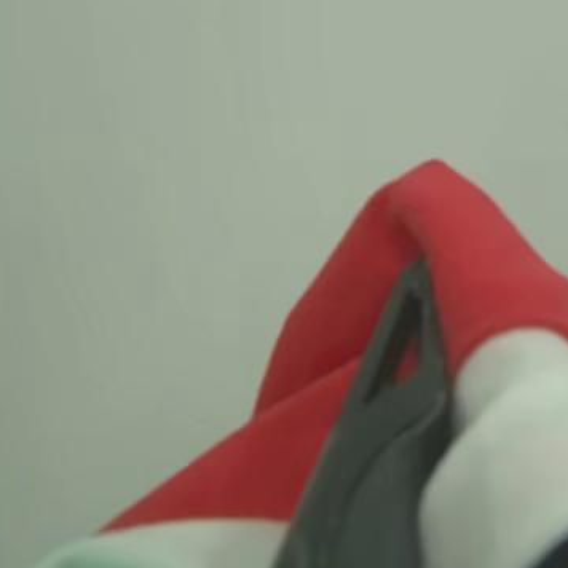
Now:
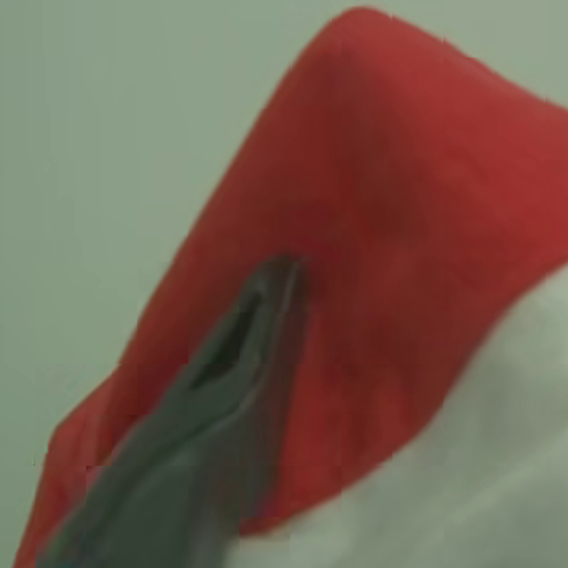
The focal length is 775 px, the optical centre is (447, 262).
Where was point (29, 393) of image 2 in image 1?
[263, 334]
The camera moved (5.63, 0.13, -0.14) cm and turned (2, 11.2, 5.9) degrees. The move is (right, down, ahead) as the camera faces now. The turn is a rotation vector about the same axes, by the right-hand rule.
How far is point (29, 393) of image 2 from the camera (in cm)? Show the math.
Match in image 1: (263, 334)
Lens distortion: too large to triangulate
Estimated depth ~ 53.6 cm
